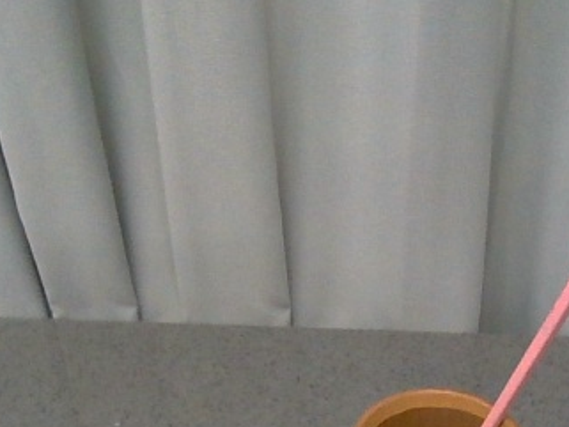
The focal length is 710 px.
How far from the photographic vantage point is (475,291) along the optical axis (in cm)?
60.8

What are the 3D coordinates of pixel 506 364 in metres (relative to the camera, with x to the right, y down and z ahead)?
(0.184, 0.124, 0.561)

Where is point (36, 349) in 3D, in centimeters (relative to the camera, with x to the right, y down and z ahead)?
(-21.3, 11.9, 62.4)

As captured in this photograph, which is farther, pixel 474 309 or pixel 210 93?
pixel 474 309

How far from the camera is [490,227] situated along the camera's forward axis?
60.0 centimetres

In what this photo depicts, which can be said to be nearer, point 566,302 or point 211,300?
point 566,302

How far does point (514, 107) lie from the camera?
1.858 ft

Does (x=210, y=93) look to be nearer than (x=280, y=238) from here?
Yes

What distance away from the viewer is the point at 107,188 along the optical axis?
616mm

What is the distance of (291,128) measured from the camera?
1.917 ft

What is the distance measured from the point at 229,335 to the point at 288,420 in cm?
12.7

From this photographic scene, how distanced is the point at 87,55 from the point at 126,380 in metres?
0.257

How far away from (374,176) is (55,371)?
308 millimetres

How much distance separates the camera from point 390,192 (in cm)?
57.1

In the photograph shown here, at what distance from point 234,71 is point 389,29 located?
116 mm

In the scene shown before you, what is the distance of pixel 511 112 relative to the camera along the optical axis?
568mm

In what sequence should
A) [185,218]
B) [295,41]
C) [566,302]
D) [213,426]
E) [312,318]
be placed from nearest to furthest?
[566,302] < [213,426] < [295,41] < [185,218] < [312,318]

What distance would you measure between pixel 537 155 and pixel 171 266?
0.330 metres

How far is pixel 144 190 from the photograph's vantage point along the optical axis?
62.1cm

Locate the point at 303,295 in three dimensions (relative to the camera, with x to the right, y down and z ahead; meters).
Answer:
(0.018, 0.075, 0.646)

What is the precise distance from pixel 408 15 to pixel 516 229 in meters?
0.211

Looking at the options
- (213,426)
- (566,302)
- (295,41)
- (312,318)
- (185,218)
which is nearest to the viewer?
(566,302)

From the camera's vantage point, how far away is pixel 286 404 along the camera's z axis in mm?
533
